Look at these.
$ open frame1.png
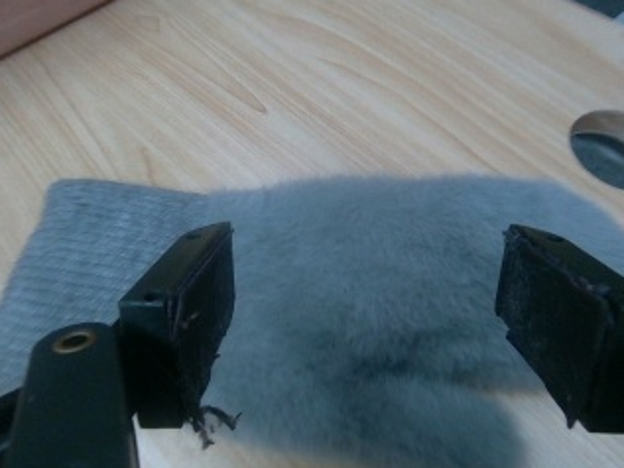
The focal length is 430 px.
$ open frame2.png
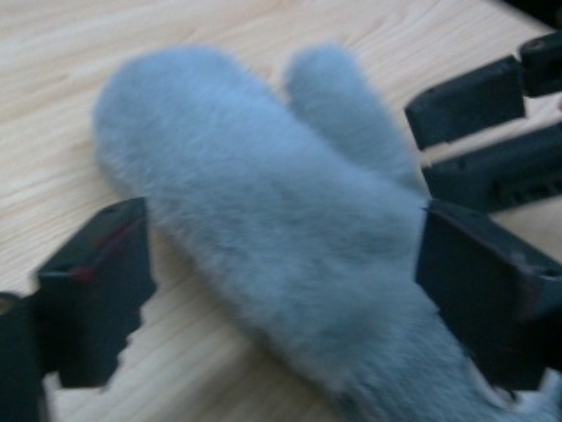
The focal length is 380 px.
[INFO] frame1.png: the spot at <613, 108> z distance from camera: 0.215 metres
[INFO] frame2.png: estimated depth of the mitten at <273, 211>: 0.136 metres
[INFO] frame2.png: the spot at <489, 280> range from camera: 0.074 metres
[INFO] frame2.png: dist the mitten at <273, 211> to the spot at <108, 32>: 0.216 metres
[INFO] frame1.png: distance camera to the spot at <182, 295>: 0.072 metres
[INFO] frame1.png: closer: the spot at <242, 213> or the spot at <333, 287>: the spot at <333, 287>
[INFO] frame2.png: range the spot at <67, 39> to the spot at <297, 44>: 0.165 metres
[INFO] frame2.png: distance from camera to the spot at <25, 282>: 0.154 metres
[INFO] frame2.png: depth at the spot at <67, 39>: 0.249 metres
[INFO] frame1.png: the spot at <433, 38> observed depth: 0.244 metres
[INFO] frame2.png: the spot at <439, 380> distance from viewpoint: 0.115 metres
